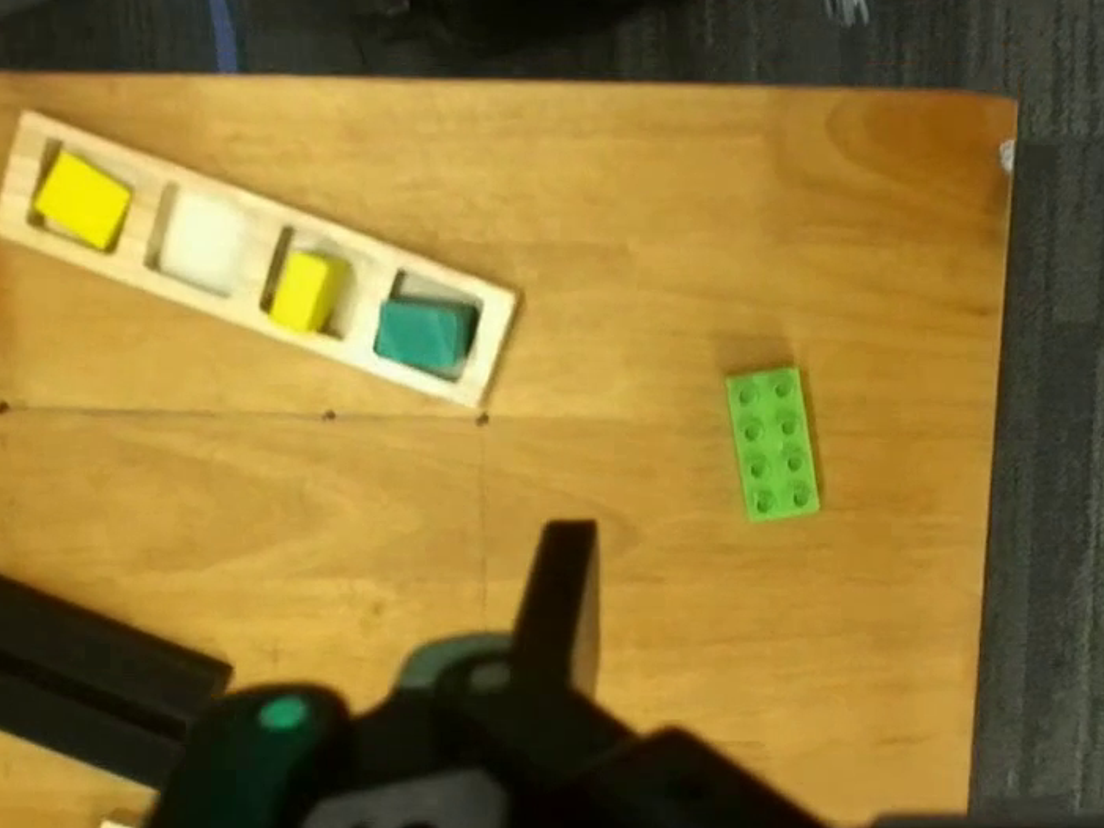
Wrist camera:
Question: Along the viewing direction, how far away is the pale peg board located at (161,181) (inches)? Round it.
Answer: 19

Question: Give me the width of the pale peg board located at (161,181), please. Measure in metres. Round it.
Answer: 0.06

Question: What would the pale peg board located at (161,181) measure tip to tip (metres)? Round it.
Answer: 0.22

